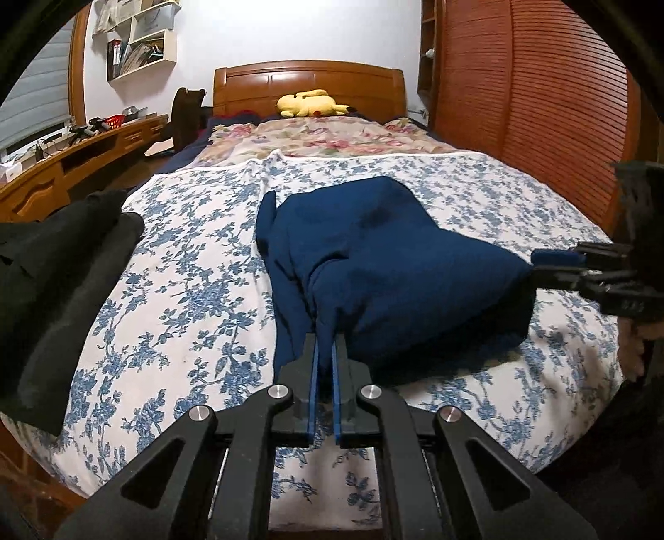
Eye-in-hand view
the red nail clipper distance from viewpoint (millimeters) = red nail clipper not found
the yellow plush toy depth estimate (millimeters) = 1290
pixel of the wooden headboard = (307, 83)
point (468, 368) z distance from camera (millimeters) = 170
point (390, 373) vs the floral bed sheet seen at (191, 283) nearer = point (390, 373)
